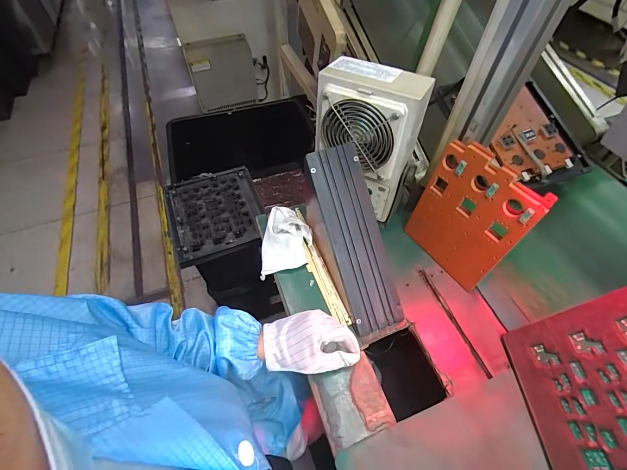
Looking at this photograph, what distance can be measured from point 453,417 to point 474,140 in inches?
14.70

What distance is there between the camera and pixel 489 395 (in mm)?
418

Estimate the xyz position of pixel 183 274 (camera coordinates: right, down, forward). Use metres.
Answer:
(-0.581, 0.178, 1.393)

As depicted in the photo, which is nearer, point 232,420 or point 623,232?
point 232,420

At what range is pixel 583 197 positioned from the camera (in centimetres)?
64.4

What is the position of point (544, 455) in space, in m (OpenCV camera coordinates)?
(0.276, 0.264, 0.374)

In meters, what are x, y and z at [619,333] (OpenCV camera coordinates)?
(0.326, 0.105, 0.333)

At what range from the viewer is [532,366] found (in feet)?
1.345

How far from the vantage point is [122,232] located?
1.696m

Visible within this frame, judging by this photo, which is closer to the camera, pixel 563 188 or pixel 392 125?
pixel 392 125

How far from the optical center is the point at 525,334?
0.426 meters

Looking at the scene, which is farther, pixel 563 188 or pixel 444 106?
pixel 563 188

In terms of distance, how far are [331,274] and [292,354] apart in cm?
14.5

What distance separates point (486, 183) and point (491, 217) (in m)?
0.049

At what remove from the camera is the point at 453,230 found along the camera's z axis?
0.492 m

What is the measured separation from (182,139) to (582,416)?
4.276ft

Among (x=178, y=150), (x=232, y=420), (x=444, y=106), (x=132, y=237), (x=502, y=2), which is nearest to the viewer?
(x=232, y=420)

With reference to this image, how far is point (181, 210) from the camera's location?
2.752 feet

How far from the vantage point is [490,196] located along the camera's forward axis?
0.422 metres

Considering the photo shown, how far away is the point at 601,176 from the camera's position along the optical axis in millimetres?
668

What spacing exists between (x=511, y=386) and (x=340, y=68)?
50.1cm

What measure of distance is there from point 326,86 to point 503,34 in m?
0.217

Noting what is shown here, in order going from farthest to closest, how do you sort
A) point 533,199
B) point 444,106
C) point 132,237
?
point 132,237 → point 444,106 → point 533,199
